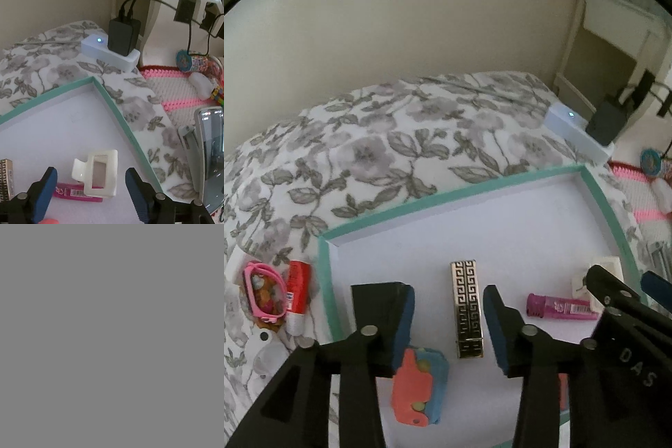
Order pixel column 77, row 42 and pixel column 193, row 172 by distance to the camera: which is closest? That's pixel column 193, row 172.
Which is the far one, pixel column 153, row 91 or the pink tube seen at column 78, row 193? Pixel column 153, row 91, by depth.
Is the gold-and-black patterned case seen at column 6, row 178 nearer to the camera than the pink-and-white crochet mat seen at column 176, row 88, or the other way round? The gold-and-black patterned case is closest.
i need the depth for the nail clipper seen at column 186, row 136 Looks like 204 millimeters.
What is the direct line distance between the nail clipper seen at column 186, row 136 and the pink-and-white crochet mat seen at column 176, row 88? It comes to 112 millimeters.
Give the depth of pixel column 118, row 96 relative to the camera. About 222 millimeters from the camera.
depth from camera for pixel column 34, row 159 Pixel column 34, row 159 sits about 153 millimeters away.
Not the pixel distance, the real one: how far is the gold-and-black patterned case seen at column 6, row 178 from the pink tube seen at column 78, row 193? The distance is about 100 millimeters.
